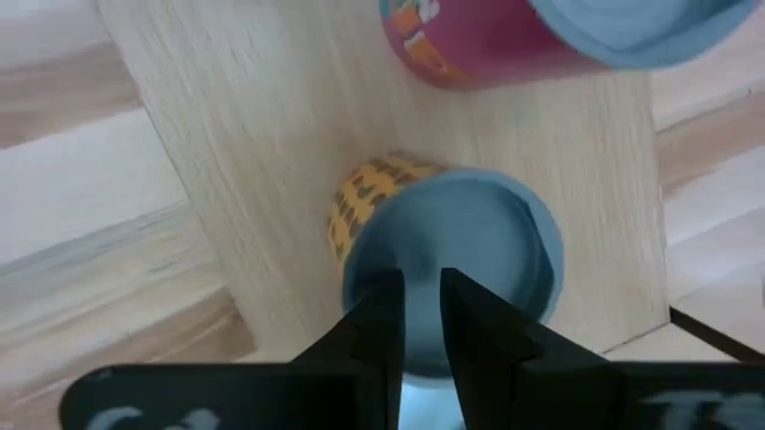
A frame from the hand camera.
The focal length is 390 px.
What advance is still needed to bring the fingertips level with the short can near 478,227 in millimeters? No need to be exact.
12 mm

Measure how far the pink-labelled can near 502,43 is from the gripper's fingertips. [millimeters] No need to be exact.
65 mm

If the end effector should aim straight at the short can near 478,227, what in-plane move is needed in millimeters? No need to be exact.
18 mm to the right; 13 mm up

